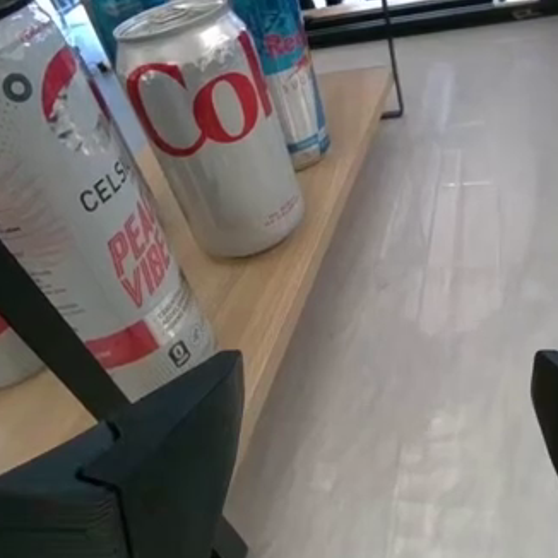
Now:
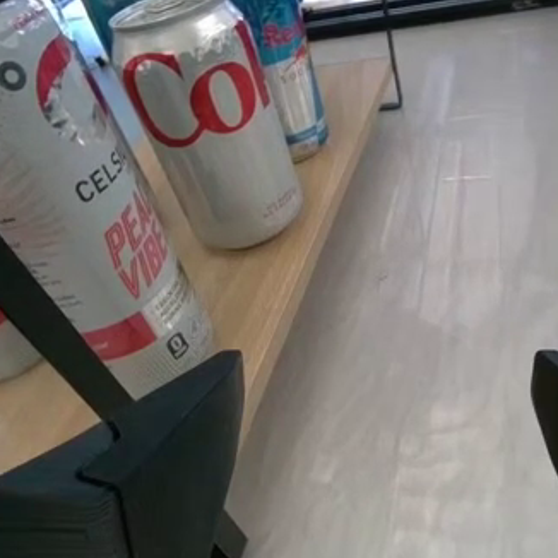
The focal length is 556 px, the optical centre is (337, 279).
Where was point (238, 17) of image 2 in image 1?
[241, 28]
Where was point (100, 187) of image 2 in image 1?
[104, 197]
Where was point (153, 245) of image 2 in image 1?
[156, 254]
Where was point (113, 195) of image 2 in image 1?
[117, 205]
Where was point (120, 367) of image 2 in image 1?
[122, 374]
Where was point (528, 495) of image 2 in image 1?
[528, 504]
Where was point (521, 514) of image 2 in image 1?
[521, 523]
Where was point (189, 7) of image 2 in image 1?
[192, 18]
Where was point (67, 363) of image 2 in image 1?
[71, 373]
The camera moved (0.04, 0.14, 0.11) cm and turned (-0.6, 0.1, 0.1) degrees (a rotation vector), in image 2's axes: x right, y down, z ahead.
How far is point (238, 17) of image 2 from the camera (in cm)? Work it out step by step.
Match in image 1: (241, 28)
Lens distortion: small
Corrected for the turn = (241, 28) rotated by (0.6, -0.1, -0.1) degrees = (239, 21)
Parallax in y = 21 − 17 = 4 px, too small to triangulate
Depth by eye ≈ 25.4 cm
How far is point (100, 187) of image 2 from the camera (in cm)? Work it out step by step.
Match in image 1: (104, 197)
Lens distortion: small
Corrected for the turn = (104, 197) rotated by (0.6, -0.1, -0.1) degrees = (102, 191)
Parallax in y = 191 − 187 = 4 px, too small to triangulate
Depth by eye ≈ 18.7 cm
